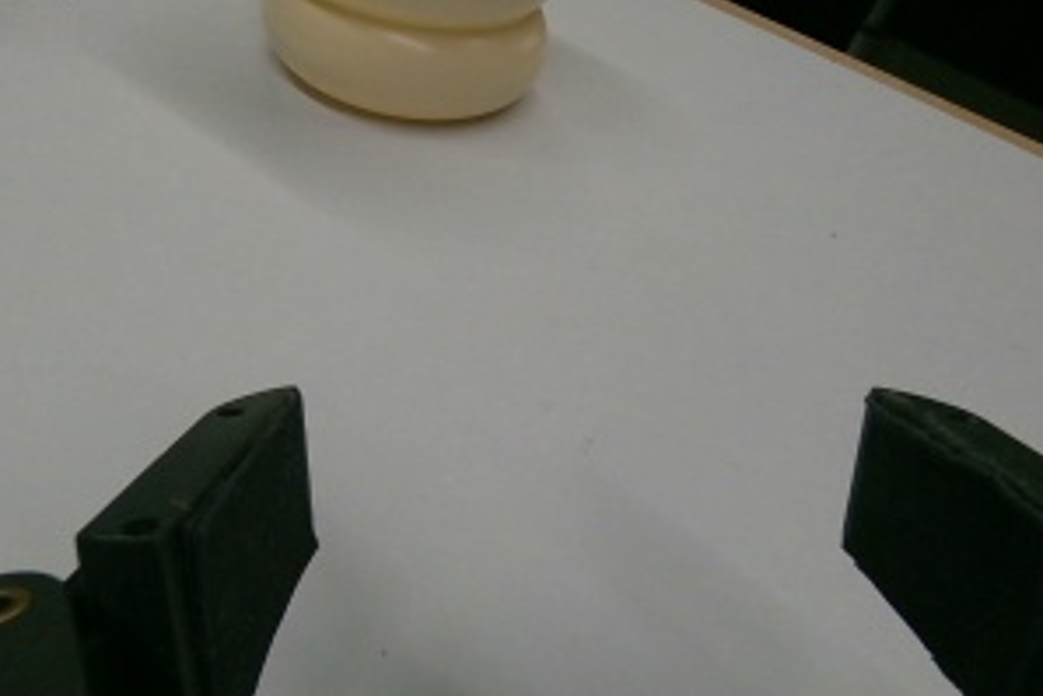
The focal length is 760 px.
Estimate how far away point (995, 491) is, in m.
0.076
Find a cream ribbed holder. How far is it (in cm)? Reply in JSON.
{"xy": [418, 50], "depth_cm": 24.3}
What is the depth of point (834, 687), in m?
0.154
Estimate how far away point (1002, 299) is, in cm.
27.0
